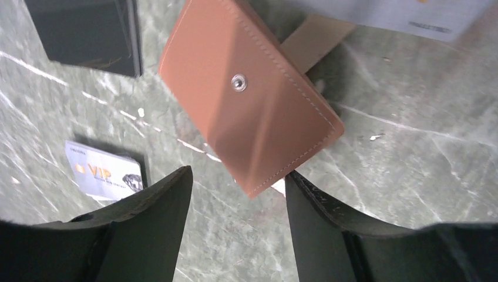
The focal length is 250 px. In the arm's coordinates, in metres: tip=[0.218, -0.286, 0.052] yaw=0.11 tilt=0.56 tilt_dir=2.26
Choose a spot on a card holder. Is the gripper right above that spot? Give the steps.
Card holder: pixel (266, 121)
Going straight down, the gripper lands at: (240, 169)
Gap right in the image ≈ 0.016 m
Gap up in the image ≈ 0.032 m
Image right, in the arm's axes = (cos(yaw), sin(yaw)) = (cos(0.11), sin(0.11)) = (0.994, 0.110)
Image up, in the arm's axes = (-sin(yaw), cos(yaw)) = (-0.110, 0.994)
Move = gap right × image right + gap up × image up = 0.016 × (0.994, 0.110) + 0.032 × (-0.110, 0.994) = (0.012, 0.034) m
New position = tip + move = (0.218, -0.286) + (0.012, 0.034) = (0.230, -0.252) m
Distance to move = √(0.012² + 0.034²) = 0.036 m
Lined up (within 0.02 m)? 0.036 ≥ 0.02, so no
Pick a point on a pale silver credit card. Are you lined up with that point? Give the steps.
Pale silver credit card: pixel (108, 175)
Going straight down, the gripper lands at: (240, 169)
Gap right in the image ≈ -0.147 m
Gap up in the image ≈ -0.053 m
Image right, in the arm's axes = (cos(yaw), sin(yaw)) = (cos(0.11), sin(0.11)) = (0.994, 0.110)
Image up, in the arm's axes = (-sin(yaw), cos(yaw)) = (-0.110, 0.994)
Move = gap right × image right + gap up × image up = -0.147 × (0.994, 0.110) + (-0.053) × (-0.110, 0.994) = (-0.140, -0.069) m
New position = tip + move = (0.218, -0.286) + (-0.140, -0.069) = (0.078, -0.355) m
Distance to move = √((-0.140)² + (-0.069)²) = 0.156 m
Lined up (within 0.02 m)? 0.156 ≥ 0.02, so no
